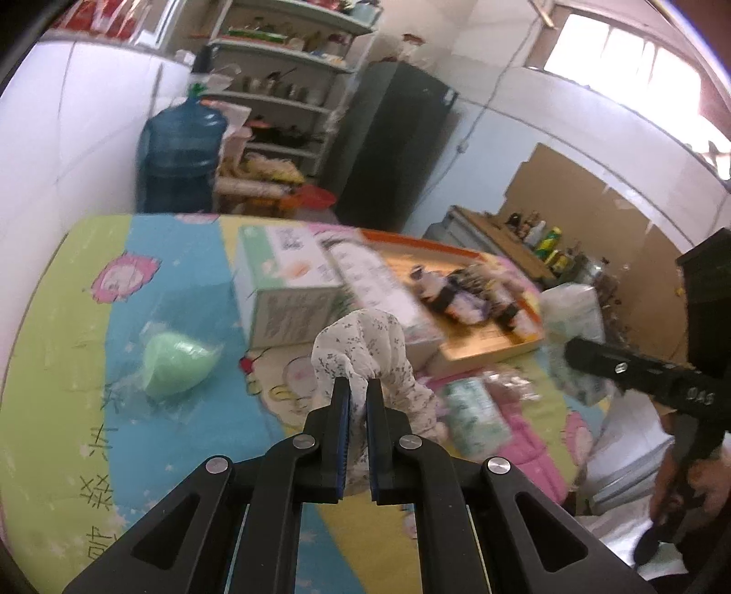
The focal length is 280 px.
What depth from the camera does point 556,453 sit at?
0.249 meters

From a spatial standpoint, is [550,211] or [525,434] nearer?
[525,434]

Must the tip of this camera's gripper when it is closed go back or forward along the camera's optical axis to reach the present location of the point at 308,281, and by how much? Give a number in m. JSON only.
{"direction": "forward", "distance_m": 0.071}

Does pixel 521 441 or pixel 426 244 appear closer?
pixel 521 441

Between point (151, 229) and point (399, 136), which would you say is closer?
point (151, 229)

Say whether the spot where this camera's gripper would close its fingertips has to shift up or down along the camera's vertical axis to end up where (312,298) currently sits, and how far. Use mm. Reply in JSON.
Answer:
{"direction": "up", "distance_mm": 45}

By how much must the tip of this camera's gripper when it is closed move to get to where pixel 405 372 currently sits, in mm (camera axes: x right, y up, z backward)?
(23, 5, -9)

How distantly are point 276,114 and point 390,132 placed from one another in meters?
0.868

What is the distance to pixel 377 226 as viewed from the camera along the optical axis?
7.671 feet

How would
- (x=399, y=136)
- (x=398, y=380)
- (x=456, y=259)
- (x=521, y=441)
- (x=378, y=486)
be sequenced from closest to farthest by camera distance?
(x=378, y=486) → (x=398, y=380) → (x=521, y=441) → (x=456, y=259) → (x=399, y=136)

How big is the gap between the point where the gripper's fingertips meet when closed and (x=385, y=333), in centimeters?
2.9

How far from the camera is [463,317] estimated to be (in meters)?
0.330

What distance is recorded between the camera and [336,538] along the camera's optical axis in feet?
0.447

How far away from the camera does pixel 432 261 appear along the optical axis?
0.473m

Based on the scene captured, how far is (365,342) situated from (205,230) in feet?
0.961

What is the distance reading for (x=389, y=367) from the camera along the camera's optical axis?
0.432 ft

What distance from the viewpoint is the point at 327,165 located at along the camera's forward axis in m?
2.099

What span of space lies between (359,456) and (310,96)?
229.4 cm

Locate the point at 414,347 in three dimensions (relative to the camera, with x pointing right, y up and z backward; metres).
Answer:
(0.043, -0.028, -0.220)

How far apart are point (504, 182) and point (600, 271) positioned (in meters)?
1.039

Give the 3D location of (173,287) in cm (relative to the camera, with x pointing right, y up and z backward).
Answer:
(-18.1, 2.5, -22.9)

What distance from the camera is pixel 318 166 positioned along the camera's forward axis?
186.2 cm

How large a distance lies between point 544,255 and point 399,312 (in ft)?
5.201

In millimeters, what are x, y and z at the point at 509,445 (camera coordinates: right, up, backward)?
(153, -137, -238)

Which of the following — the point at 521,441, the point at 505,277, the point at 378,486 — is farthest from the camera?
the point at 505,277

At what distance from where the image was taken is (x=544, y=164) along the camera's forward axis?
51.78 inches

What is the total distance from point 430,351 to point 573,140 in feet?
6.153
